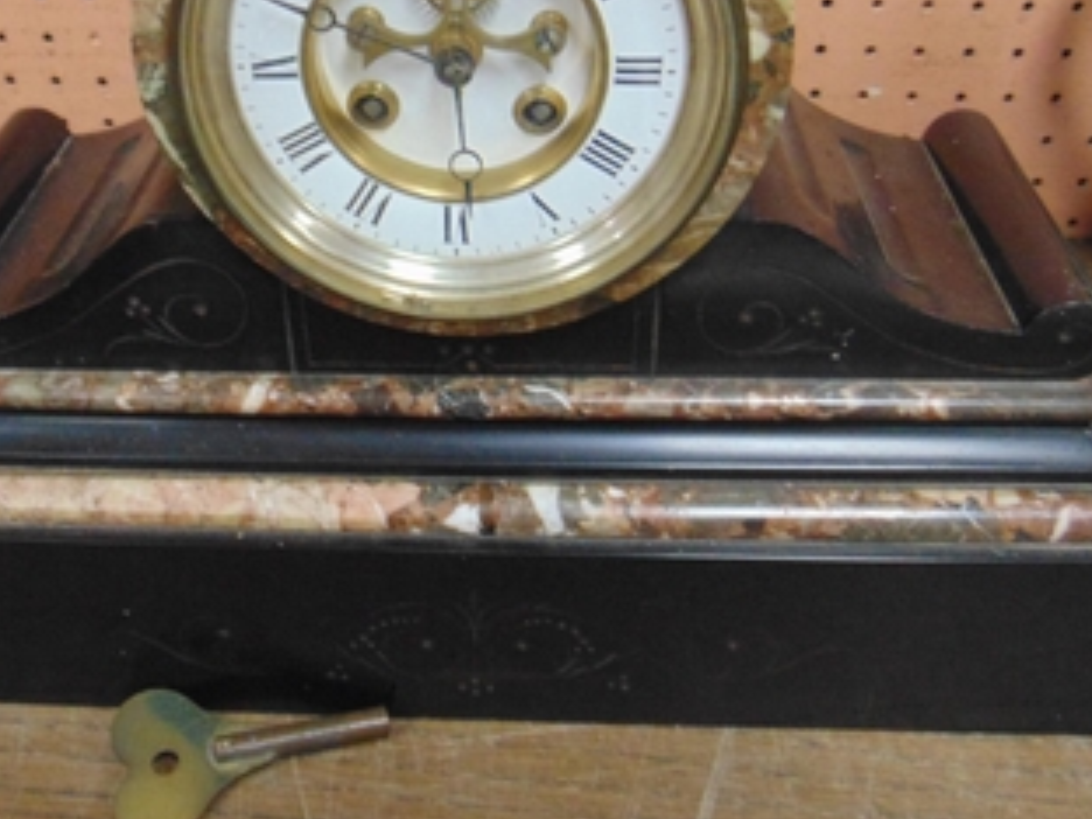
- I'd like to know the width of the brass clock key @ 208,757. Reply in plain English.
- 0.033 metres wide.
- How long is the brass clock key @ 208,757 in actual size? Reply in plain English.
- Roughly 0.076 metres.
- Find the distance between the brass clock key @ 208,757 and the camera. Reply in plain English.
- Its depth is about 0.545 metres.
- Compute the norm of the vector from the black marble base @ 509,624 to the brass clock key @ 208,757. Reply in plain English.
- Estimated: 0.090 metres.
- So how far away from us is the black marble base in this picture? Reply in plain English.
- 0.555 metres from the camera.
